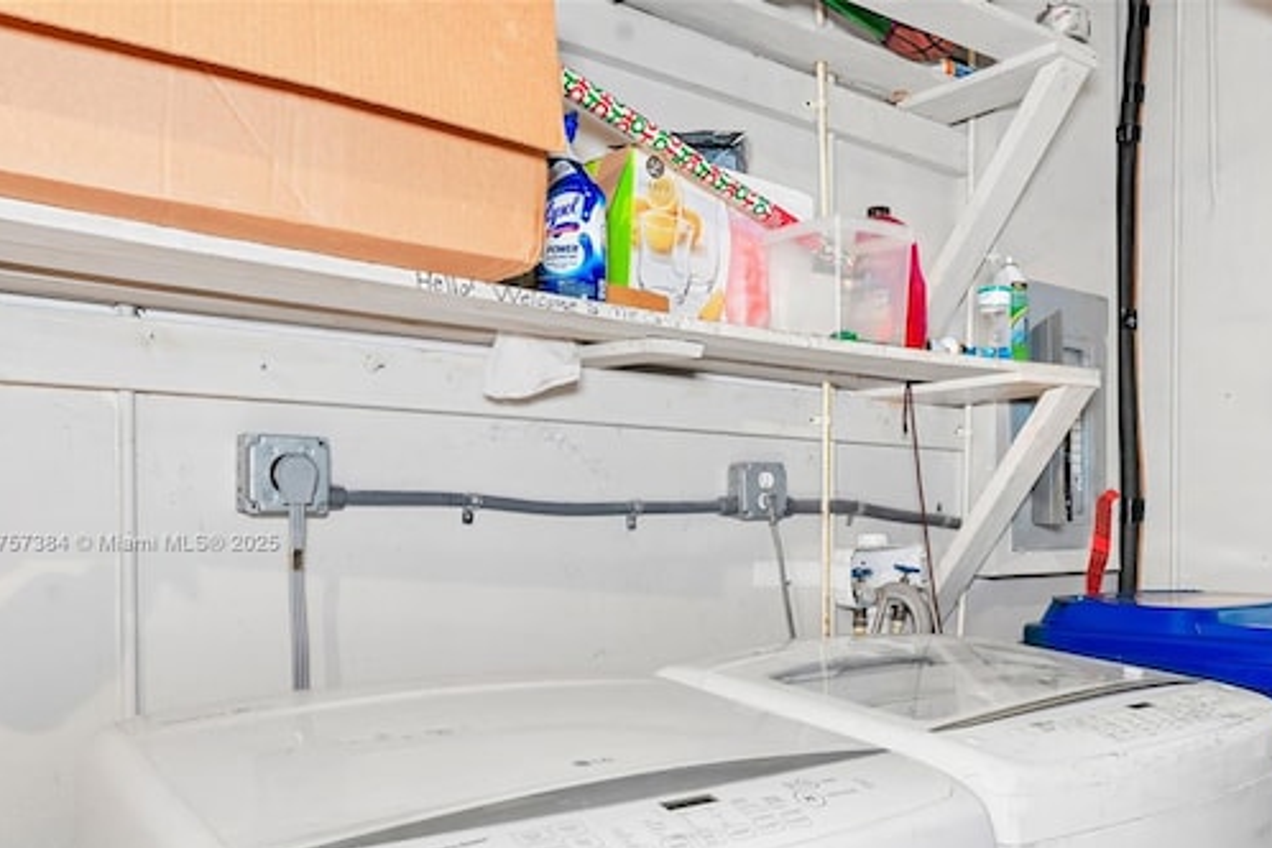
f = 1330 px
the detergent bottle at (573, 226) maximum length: 25 centimetres
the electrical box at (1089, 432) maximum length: 55 centimetres
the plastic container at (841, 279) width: 22 centimetres
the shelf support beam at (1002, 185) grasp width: 8 centimetres
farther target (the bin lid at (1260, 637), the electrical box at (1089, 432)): the electrical box
